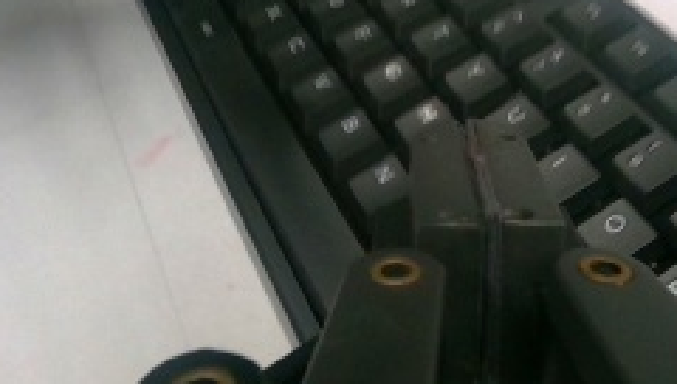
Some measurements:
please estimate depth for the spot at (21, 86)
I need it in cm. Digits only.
23.6
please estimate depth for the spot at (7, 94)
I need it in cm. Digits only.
23.5
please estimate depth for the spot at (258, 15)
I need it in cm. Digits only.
20.0
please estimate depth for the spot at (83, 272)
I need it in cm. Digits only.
18.8
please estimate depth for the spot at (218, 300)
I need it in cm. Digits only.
17.3
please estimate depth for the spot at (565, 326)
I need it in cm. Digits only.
6.6
